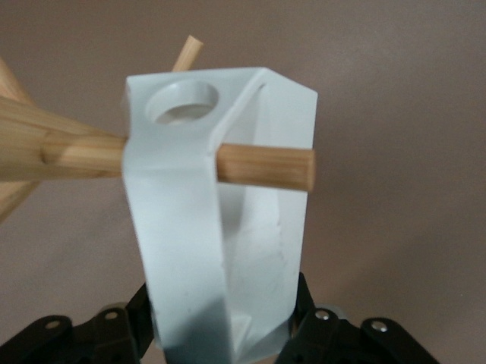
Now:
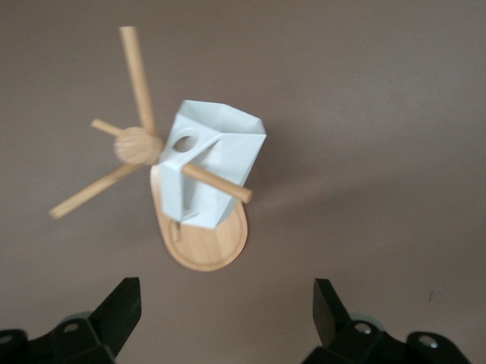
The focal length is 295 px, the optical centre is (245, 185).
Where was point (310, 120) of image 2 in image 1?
[322, 58]
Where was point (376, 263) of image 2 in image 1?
[471, 223]
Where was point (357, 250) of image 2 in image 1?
[440, 214]
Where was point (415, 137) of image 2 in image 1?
[472, 35]
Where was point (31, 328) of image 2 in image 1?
out of view
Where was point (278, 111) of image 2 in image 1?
[274, 61]
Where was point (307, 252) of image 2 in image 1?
[374, 237]
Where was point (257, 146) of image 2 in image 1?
moved
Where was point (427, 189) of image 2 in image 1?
out of view
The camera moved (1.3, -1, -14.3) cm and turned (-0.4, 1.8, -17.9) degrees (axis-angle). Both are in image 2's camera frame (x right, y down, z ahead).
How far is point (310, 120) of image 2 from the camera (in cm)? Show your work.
Match in image 1: (322, 58)
Lens distortion: small
Corrected for the turn = (322, 58) rotated by (0.4, -1.8, 17.9) degrees = (348, 85)
Parallax in x = 348 - 310 = 38 px
Pixels from centre = 348 - 245 = 103 px
Depth = (focal length × move right - pixels from centre × move ahead) / parallax = (295 × 1.3 - 103 × (-14.3)) / 38 = (383.5 - (-1472.9)) / 38 = 1856.4 / 38 = 48.9 cm
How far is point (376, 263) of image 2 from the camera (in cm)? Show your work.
Match in image 1: (471, 223)
Lens distortion: small
Corrected for the turn = (471, 223) rotated by (0.4, -1.8, 17.9) degrees = (435, 285)
Parallax in x = 435 - 376 = 59 px
Pixels from centre = 435 - 245 = 190 px
Depth = (focal length × move right - pixels from centre × move ahead) / parallax = (295 × 1.3 - 190 × (-14.3)) / 59 = (383.5 - (-2717)) / 59 = 3100.5 / 59 = 52.6 cm
